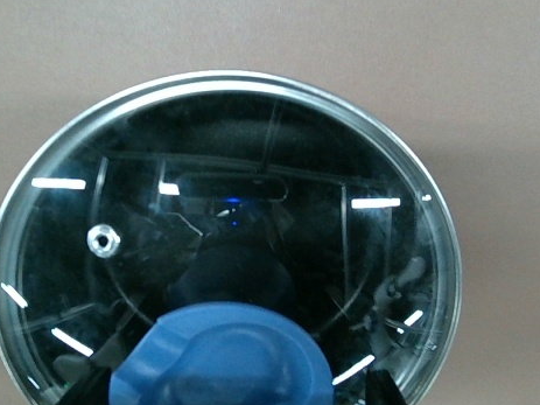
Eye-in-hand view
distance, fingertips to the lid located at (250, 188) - 0.07 meters.
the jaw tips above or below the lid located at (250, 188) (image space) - Below.
